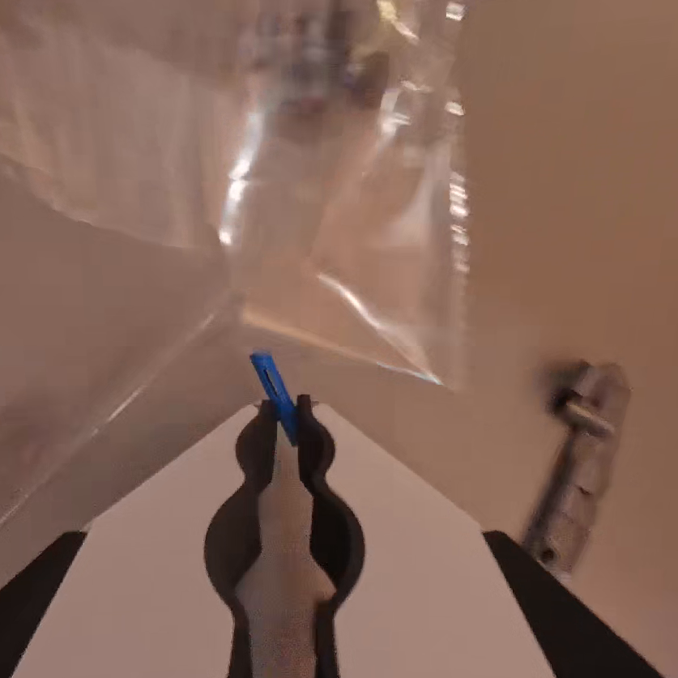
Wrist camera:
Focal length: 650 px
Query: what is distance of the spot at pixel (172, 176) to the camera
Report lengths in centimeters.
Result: 17.5
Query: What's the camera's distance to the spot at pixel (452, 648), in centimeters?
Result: 7.2
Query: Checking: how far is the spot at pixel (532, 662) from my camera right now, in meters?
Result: 0.071
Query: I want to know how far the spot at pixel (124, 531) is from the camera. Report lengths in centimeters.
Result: 8.8
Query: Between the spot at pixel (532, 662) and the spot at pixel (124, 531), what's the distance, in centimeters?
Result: 5.7
